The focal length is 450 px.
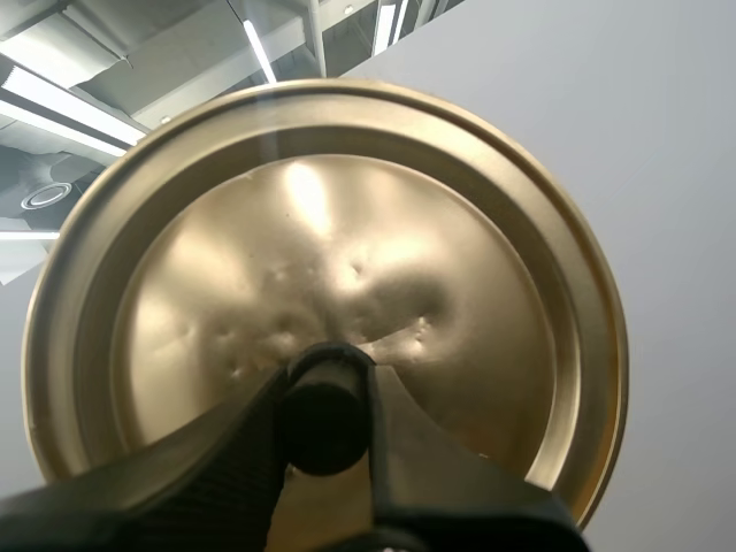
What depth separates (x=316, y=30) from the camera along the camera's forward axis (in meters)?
1.803

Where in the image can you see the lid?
[345, 253]

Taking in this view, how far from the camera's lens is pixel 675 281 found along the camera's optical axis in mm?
357

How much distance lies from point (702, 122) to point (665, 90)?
39mm

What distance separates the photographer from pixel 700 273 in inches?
14.06

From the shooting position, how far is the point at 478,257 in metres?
0.162

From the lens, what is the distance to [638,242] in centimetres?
35.4

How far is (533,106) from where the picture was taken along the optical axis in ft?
1.161

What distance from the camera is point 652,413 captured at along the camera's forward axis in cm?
36.3

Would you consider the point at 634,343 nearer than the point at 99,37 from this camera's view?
Yes

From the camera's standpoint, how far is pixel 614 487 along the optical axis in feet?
1.201

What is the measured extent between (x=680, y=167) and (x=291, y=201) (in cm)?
34.1

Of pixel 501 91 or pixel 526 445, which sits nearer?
pixel 526 445

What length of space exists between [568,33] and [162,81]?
1737 mm

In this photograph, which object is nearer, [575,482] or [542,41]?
[575,482]

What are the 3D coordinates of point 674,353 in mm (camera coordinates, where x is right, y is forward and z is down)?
(243, 360, 64)

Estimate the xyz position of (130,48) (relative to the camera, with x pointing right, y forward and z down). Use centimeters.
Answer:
(-85.4, 153.9, -78.7)

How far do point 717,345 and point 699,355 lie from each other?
0.017 metres
